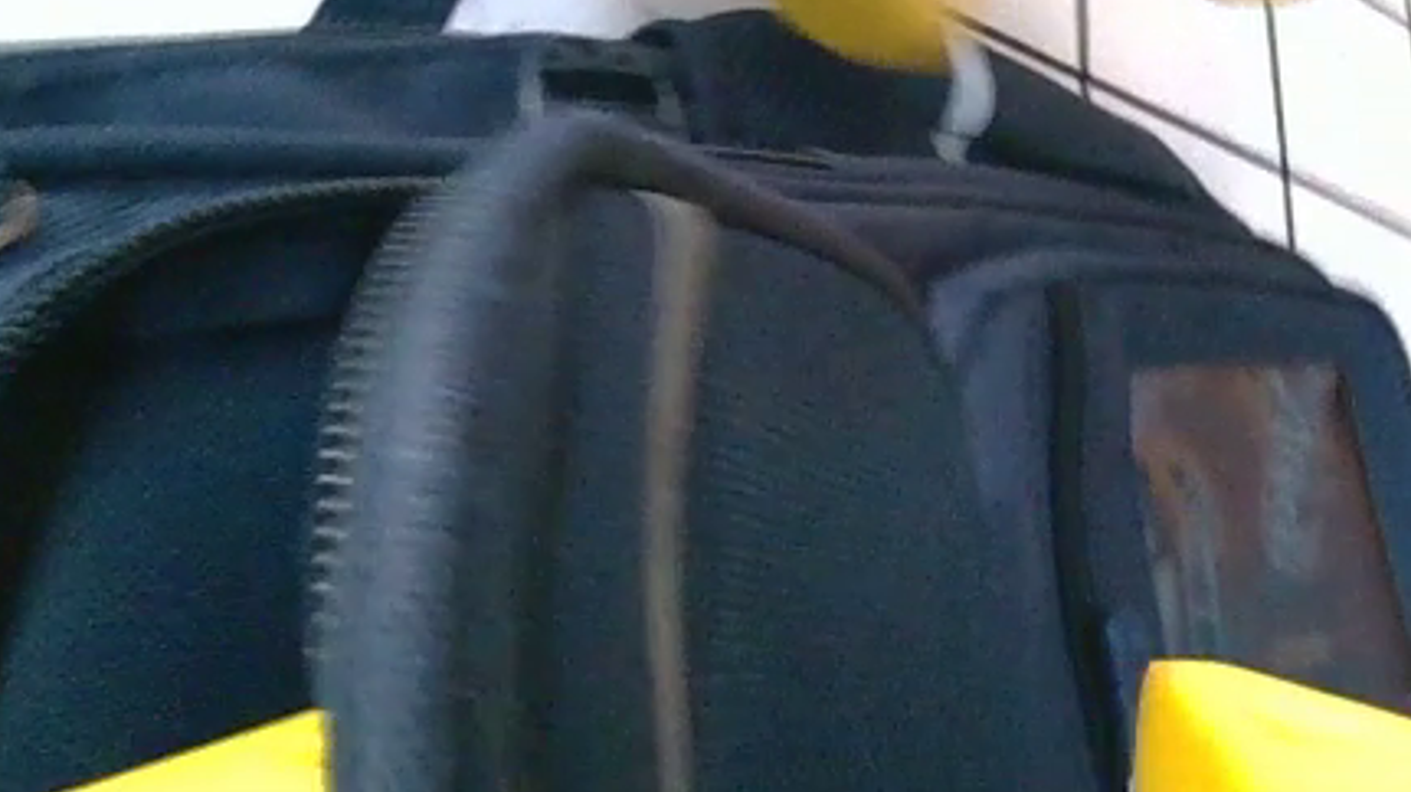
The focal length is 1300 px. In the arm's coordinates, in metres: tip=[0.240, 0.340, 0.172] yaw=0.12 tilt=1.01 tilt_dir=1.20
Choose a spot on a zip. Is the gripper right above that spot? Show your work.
Zip: at (86, 273)
Spot straight below the gripper: (225, 767)
Gap right in the image ≈ -0.047 m
Gap up in the image ≈ 0.039 m
Image right, in the arm's axes = (cos(yaw), sin(yaw)) = (cos(0.12), sin(0.12)) = (0.993, 0.120)
Image up, in the arm's axes = (-sin(yaw), cos(yaw)) = (-0.120, 0.993)
Move = gap right × image right + gap up × image up = -0.047 × (0.993, 0.120) + 0.039 × (-0.120, 0.993) = (-0.051, 0.033) m
New position = tip + move = (0.240, 0.340) + (-0.051, 0.033) = (0.189, 0.373) m
Distance to move = √((-0.051)² + 0.033²) = 0.061 m
Lined up (within 0.02 m)? 0.061 ≥ 0.02, so no
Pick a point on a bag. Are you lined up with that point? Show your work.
Bag: at (1003, 430)
Spot straight below the gripper: (225, 767)
Gap right in the image ≈ 0.104 m
Gap up in the image ≈ 0.055 m
Image right, in the arm's axes = (cos(yaw), sin(yaw)) = (cos(0.12), sin(0.12)) = (0.993, 0.120)
Image up, in the arm's axes = (-sin(yaw), cos(yaw)) = (-0.120, 0.993)
Move = gap right × image right + gap up × image up = 0.104 × (0.993, 0.120) + 0.055 × (-0.120, 0.993) = (0.097, 0.067) m
New position = tip + move = (0.240, 0.340) + (0.097, 0.067) = (0.337, 0.407) m
Distance to move = √(0.097² + 0.067²) = 0.118 m
Lined up (within 0.02 m)? 0.118 ≥ 0.02, so no
